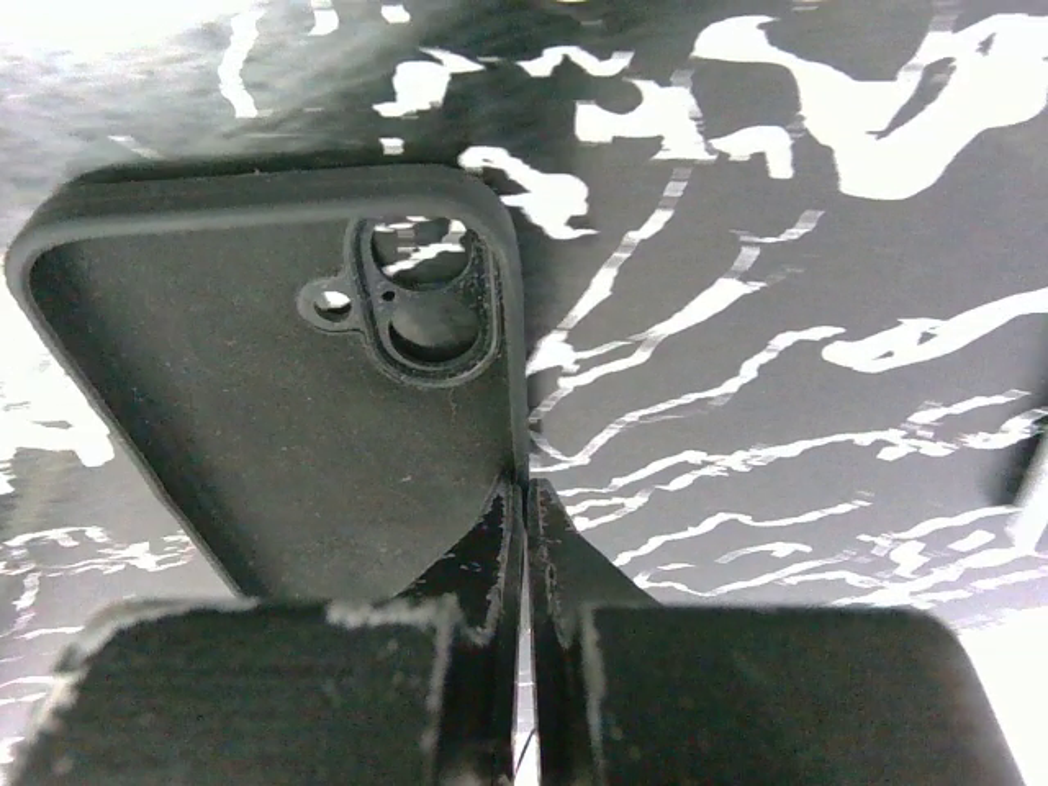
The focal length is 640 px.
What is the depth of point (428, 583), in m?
0.084
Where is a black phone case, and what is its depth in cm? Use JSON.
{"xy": [321, 459], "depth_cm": 13.9}
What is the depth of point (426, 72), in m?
0.088
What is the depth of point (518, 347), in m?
0.115
